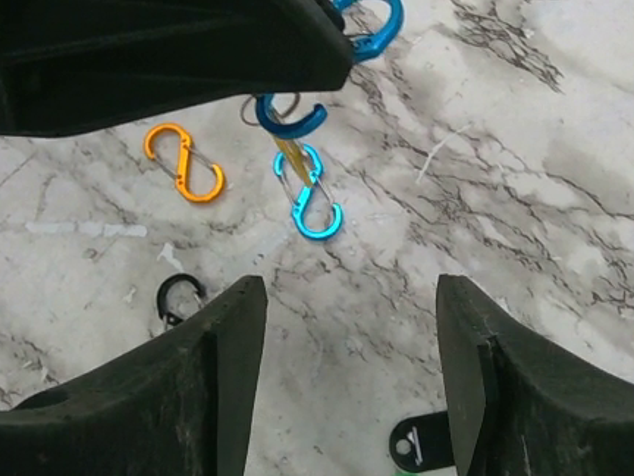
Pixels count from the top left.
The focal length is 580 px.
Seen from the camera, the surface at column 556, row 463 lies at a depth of 5.7 centimeters.
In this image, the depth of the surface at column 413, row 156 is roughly 28.1 centimeters.
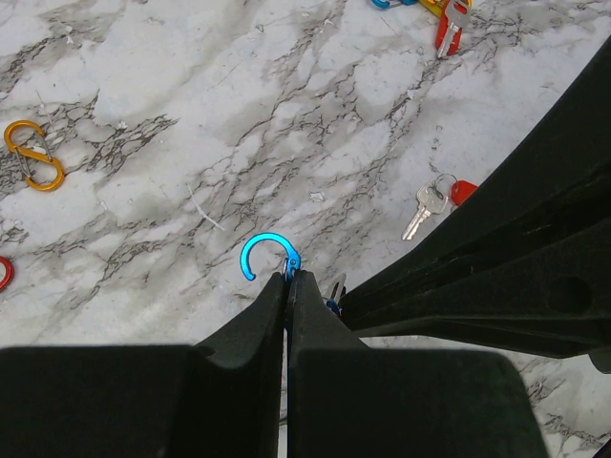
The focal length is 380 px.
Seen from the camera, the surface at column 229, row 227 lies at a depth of 26.2 centimeters.
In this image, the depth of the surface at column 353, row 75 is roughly 30.3 centimeters.
